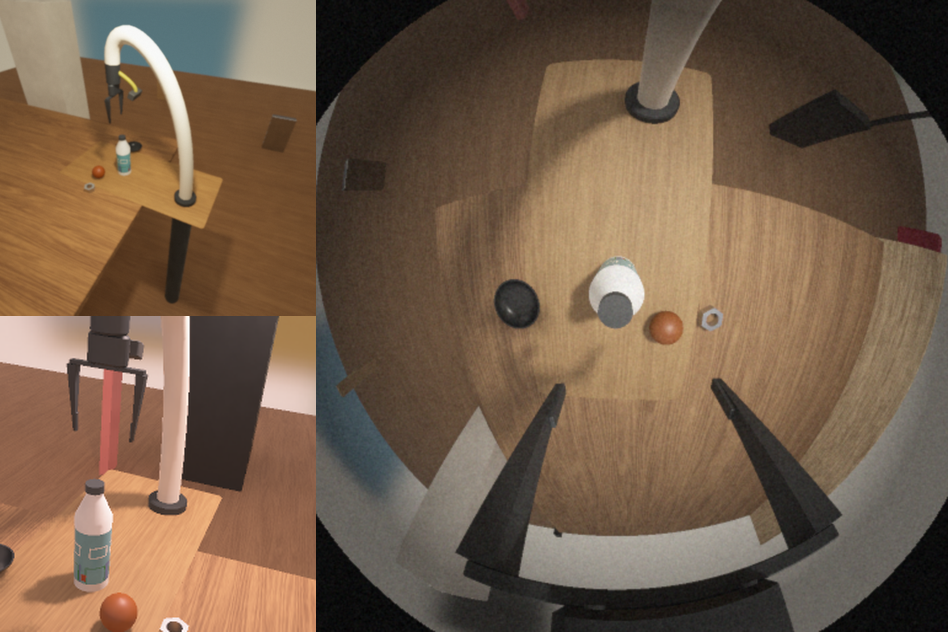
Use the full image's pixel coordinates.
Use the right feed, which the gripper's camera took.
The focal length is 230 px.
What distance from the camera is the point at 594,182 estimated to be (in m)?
0.31

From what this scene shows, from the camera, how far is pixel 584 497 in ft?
2.06

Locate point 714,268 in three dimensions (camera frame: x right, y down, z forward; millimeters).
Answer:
(144, -82, 372)

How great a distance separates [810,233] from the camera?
0.35 metres

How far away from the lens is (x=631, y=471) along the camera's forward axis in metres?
0.56

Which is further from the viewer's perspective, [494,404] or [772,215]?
[494,404]

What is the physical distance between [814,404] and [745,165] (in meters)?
1.28

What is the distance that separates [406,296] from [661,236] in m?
2.00

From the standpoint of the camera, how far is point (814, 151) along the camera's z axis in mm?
953

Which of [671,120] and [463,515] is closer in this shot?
[671,120]

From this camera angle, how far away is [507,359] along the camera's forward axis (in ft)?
1.36

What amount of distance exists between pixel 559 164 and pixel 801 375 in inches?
28.33

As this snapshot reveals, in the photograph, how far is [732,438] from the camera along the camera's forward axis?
0.54 metres

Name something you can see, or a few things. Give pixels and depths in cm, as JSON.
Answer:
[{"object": "bottle", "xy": [616, 303], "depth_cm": 18.9}, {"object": "ball", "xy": [665, 327], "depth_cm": 34.6}, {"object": "bowl", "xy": [517, 304], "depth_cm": 37.1}, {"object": "nut", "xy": [714, 321], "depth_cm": 39.9}]

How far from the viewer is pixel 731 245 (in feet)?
1.18

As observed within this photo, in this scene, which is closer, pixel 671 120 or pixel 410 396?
pixel 671 120

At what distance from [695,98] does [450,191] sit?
149.9cm

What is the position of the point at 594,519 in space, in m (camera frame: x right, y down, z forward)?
(-0.162, 0.909, 0.721)
